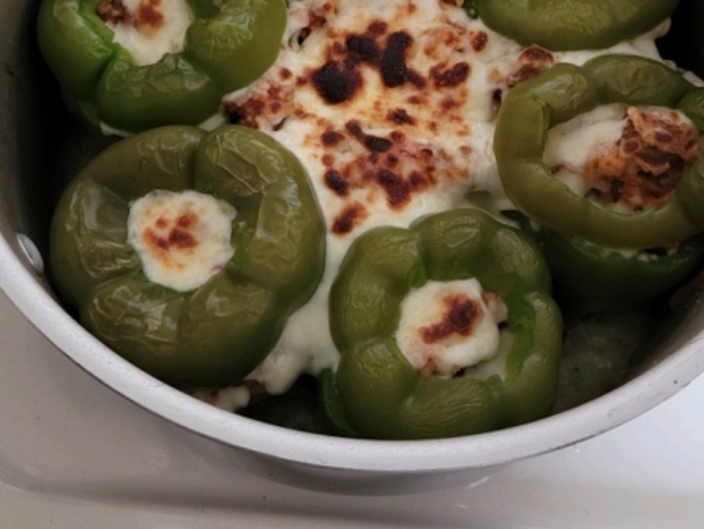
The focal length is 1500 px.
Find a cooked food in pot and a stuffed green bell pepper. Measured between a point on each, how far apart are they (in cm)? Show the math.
Cooked food in pot: pixel (387, 138), depth ≈ 47.2 cm
Stuffed green bell pepper: pixel (188, 251), depth ≈ 45.2 cm
Difference in the image plane ≈ 6.9 cm
Depth difference = 47.2 − 45.2 = 2.0 cm
Straight-line distance = √(difference in the image plane² + depth difference²) = √(6.9² + 2.0²) = 7.2 cm
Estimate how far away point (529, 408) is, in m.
0.437
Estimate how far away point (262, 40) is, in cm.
48.0
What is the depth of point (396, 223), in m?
0.460
